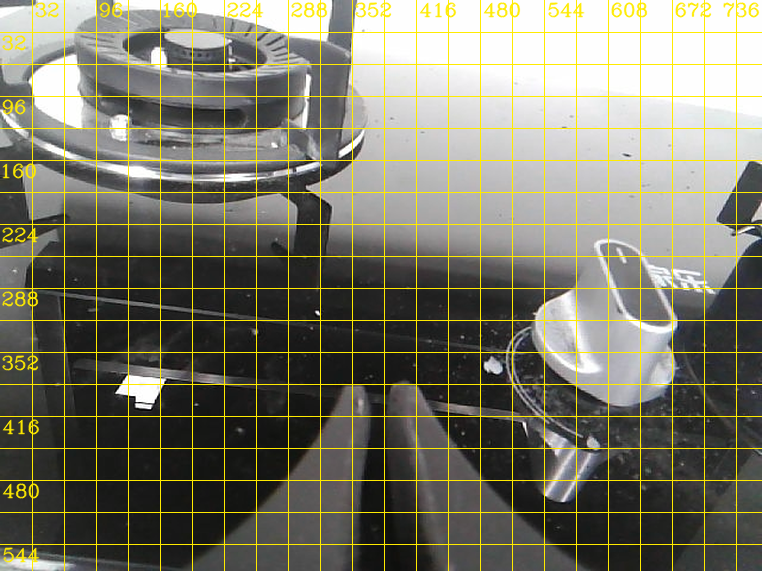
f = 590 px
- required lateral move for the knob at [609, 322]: Right.
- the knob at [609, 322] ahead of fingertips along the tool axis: 2 inches.
